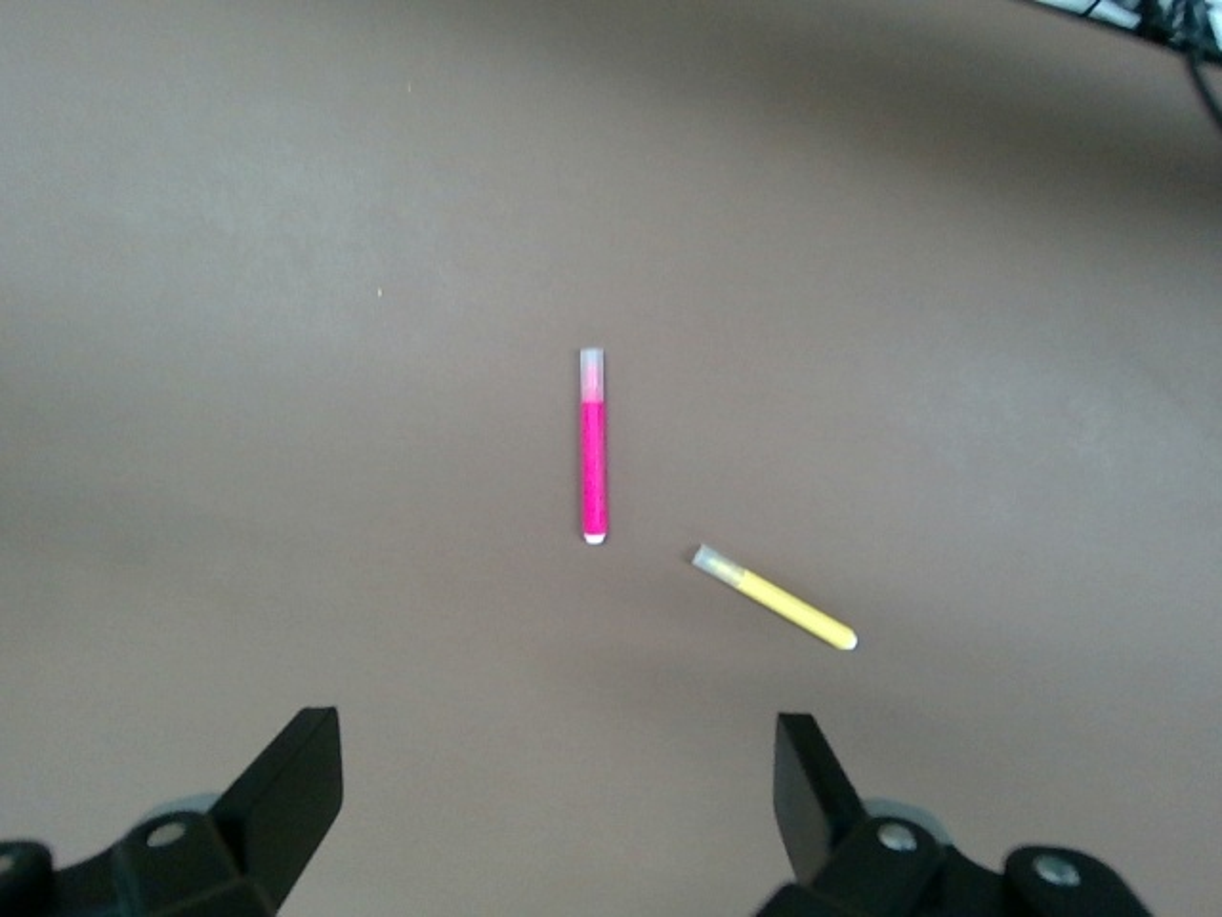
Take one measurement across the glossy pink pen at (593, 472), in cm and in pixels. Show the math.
Real size ≈ 13.3 cm
Edge pixels: (593, 348), (593, 543)
Apparent size = 543 − 348 = 195 px
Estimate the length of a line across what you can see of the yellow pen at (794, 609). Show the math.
Real size ≈ 13.3 cm
Edge pixels: (697, 554), (854, 644)
Apparent size = √((854 − 697)² + (644 − 554)²) = 181 px
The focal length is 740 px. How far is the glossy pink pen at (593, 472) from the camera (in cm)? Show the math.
Depth = focal length × real size / apparent size = 740 × 13.3 / 195 = 50.5 cm
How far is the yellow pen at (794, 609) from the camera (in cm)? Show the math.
Depth = focal length × real size / apparent size = 740 × 13.3 / 181 = 54.4 cm
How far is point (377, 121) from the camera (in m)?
0.49
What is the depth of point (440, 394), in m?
0.51
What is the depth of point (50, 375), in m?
0.49
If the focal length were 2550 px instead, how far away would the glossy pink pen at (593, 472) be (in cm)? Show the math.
Depth = focal length × real size / apparent size = 2550 × 13.3 / 195 = 173.9 cm
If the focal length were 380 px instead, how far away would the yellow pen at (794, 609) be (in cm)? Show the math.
Depth = focal length × real size / apparent size = 380 × 13.3 / 181 = 27.9 cm
